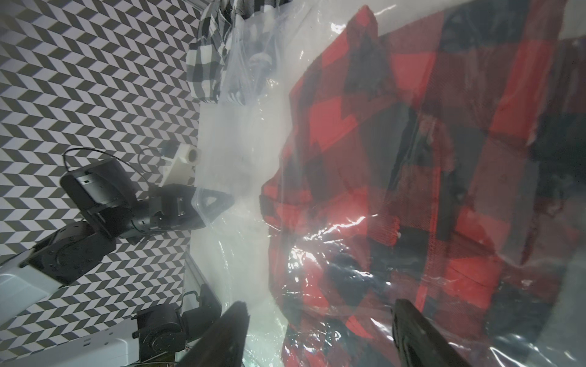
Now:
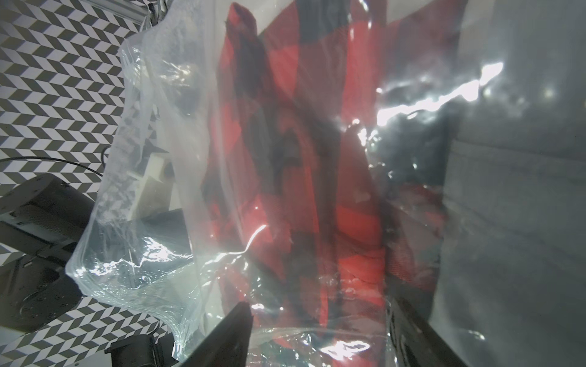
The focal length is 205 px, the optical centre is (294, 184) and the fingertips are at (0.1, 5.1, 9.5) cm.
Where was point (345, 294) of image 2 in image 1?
[447, 293]
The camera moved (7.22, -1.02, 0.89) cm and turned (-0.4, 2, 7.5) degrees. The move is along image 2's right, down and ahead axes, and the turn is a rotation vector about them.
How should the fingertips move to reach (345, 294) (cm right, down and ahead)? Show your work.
Same point in image 1: (447, 293)
Lens distortion: small
Without the rotation = (447, 293) rotated by (0.4, -2, -7.5) degrees = (448, 269)
Shift in x = 448 - 345 = 103 px
Pixels from centre = 448 - 294 = 154 px
Depth = (focal length * move right - pixels from centre * move ahead) / shift = (205 * 7.22 - 154 * 0.89) / 103 = (1480.1 - 137.06) / 103 = 1343.04 / 103 = 13.0 cm
Right of the camera ≈ 3.2 cm
Down from the camera ≈ 6.5 cm
Offset = (right, down, depth) - fingertips = (3.2, 6.5, 13.0) - (0.1, 5.1, 9.5) = (3.1, 1.4, 3.5) cm
Between the fingers? no
